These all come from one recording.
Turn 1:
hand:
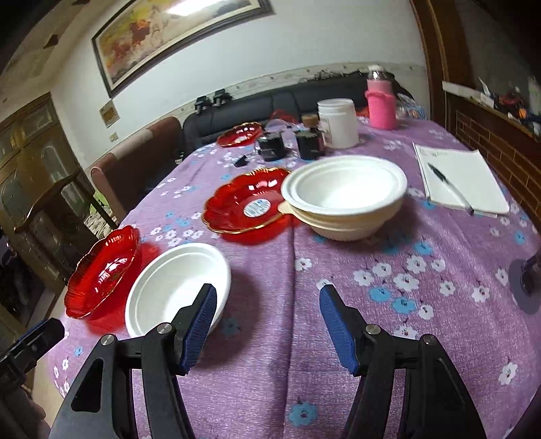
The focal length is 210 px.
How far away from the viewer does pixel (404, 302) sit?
159 mm
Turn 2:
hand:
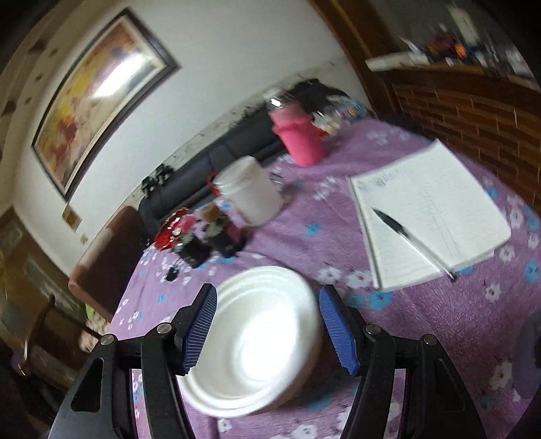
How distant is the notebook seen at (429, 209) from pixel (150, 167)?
1902 mm
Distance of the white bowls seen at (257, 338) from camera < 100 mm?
No
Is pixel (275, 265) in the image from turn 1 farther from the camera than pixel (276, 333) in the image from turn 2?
Yes
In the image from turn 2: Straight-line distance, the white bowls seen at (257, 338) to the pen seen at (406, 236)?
197 mm
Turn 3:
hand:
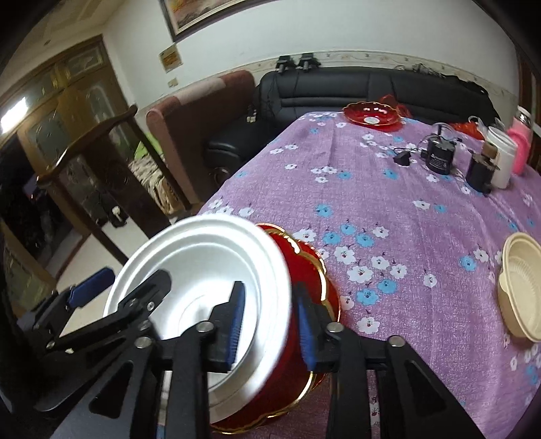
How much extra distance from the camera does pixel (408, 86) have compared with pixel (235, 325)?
743 mm
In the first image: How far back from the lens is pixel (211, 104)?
1510 mm
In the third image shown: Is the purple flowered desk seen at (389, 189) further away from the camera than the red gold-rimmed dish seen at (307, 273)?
Yes
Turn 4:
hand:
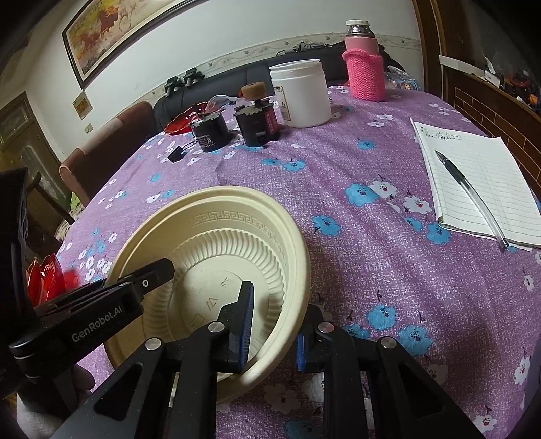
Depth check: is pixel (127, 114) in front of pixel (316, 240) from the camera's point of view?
No
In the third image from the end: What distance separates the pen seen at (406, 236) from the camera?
189 mm
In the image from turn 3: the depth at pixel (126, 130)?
2293 mm
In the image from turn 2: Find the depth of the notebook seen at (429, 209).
189 mm
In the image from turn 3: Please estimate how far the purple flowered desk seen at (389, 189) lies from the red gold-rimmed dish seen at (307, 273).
235 mm
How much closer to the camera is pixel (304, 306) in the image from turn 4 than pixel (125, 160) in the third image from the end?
1386 mm
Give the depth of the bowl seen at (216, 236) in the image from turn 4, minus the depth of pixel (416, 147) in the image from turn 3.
-172 mm
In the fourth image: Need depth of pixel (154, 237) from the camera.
149 mm
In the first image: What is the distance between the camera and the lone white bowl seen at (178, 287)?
245 mm
